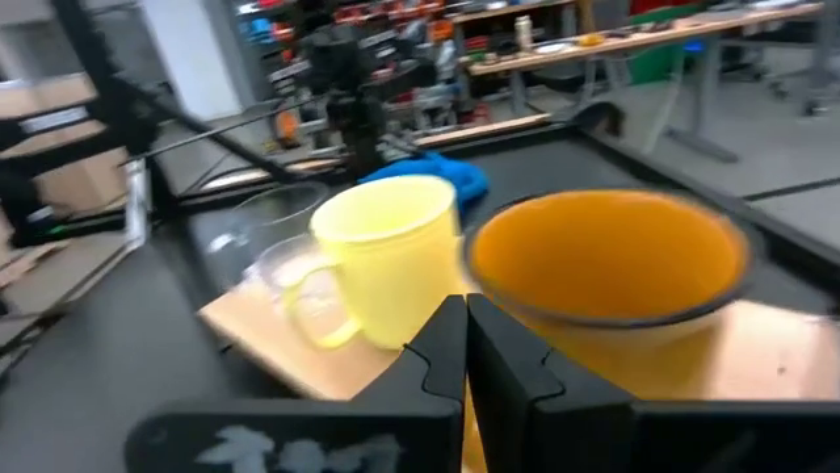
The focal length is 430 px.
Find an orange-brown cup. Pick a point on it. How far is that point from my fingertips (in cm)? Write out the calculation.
Where the fingertips would meet: at (464, 310), depth ≈ 10.9 cm
Orange-brown cup: at (613, 264), depth ≈ 21.4 cm
Ahead = object depth − fingertip depth = 21.4 − 10.9 = 10.5 cm
Right of the fingertips ≈ 8.5 cm
Down from the fingertips ≈ -0.5 cm
Total distance = √(ahead² + right² + down²) = √(10.5² + 8.5² + (-0.5)²) = 13.5 cm
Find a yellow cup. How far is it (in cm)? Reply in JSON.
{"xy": [391, 242], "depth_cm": 22.1}
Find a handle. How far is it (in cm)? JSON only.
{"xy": [345, 333], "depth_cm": 25.3}
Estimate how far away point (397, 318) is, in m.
0.245
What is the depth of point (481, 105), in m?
3.520
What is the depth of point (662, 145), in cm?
251.7
